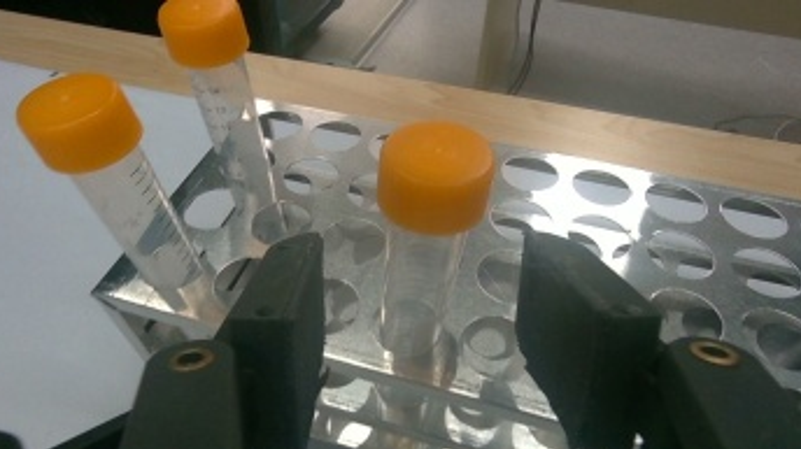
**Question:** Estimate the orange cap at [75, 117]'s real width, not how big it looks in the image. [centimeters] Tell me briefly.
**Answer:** The physical width of the orange cap at [75, 117] comes out to 2.0 centimeters.

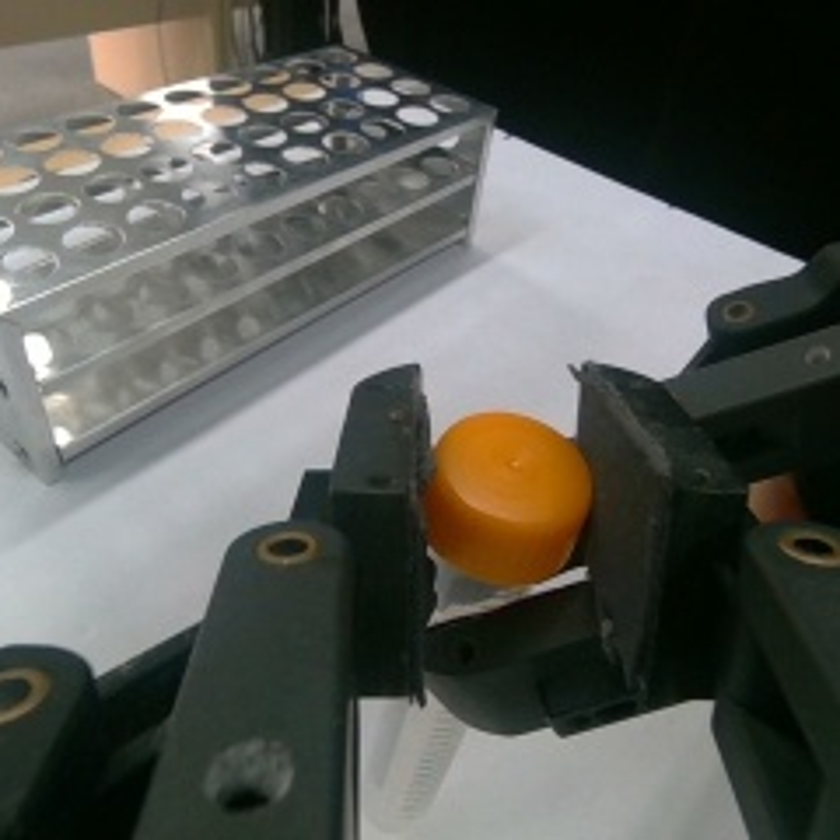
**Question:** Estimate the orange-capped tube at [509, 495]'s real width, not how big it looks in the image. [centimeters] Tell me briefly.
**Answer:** The physical width of the orange-capped tube at [509, 495] comes out to 1.9 centimeters.

